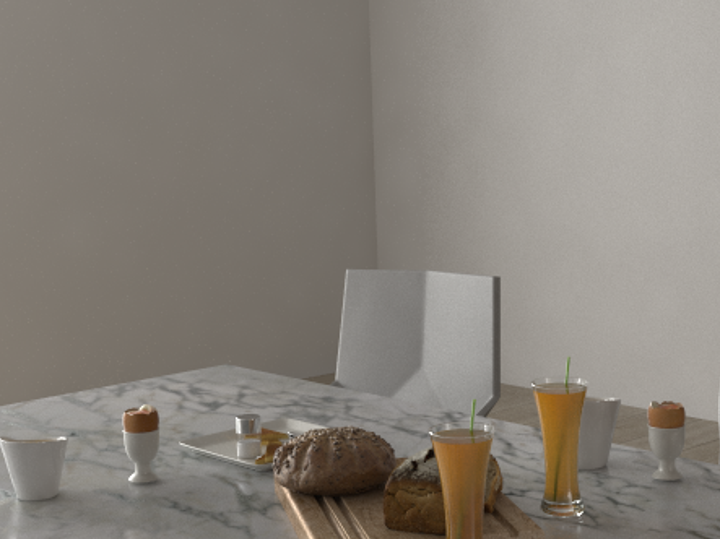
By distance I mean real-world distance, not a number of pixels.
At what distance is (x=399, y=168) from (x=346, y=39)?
1.80 feet

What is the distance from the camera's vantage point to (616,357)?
16.3 ft

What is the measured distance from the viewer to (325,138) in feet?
18.5

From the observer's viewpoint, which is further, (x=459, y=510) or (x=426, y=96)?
(x=426, y=96)

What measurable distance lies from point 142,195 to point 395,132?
1.12 meters

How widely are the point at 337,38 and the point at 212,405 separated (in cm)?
336

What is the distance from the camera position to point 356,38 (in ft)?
18.7

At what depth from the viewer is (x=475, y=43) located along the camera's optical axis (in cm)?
531

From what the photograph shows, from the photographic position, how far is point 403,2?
18.3ft

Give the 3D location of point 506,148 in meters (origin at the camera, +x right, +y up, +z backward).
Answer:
(0.54, 0.44, -5.25)

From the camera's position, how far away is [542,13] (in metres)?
5.05

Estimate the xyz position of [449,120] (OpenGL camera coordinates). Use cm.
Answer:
(34, 57, -546)

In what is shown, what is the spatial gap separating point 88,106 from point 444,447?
11.9 feet

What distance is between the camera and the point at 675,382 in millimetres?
4791

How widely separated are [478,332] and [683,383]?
211 cm

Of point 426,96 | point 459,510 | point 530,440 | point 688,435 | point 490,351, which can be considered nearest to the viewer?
point 459,510

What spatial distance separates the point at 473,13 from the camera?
17.4 feet

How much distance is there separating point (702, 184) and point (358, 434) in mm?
3040

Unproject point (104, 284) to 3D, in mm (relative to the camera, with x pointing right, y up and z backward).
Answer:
(-888, -52, -5035)

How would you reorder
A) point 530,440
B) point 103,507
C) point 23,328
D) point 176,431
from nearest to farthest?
point 103,507 → point 530,440 → point 176,431 → point 23,328

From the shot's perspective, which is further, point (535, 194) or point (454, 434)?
point (535, 194)

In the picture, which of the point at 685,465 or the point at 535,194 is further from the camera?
the point at 535,194

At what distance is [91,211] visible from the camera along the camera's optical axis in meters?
4.98
